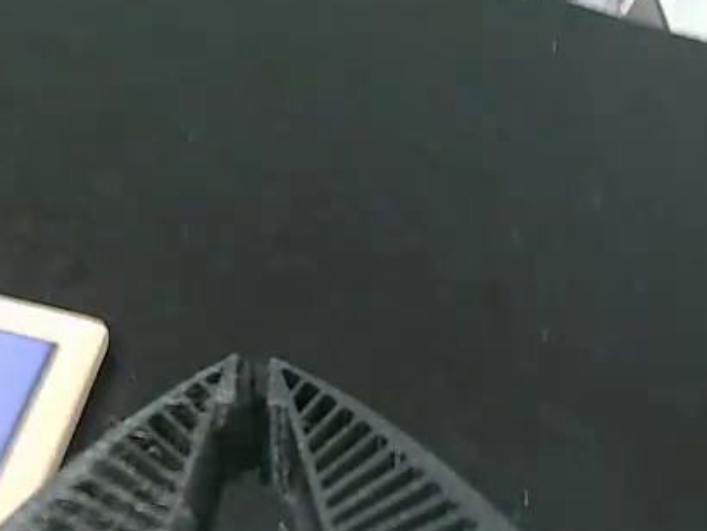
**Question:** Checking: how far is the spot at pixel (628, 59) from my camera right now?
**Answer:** 386 mm

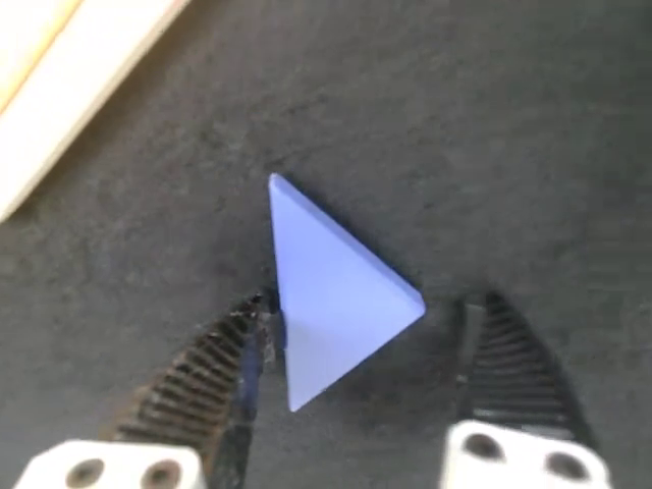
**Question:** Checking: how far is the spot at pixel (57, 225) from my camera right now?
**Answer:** 111 mm

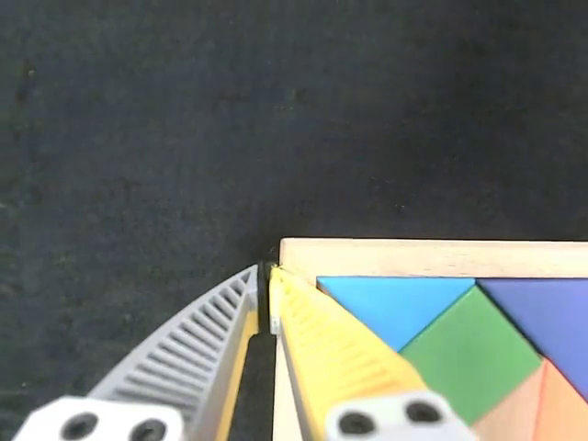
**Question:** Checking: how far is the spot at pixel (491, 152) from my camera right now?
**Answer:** 131 mm

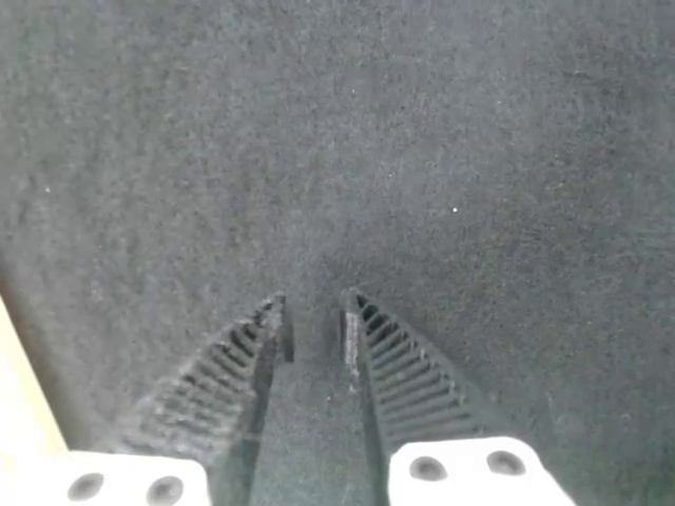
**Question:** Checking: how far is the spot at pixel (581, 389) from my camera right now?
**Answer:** 143 mm

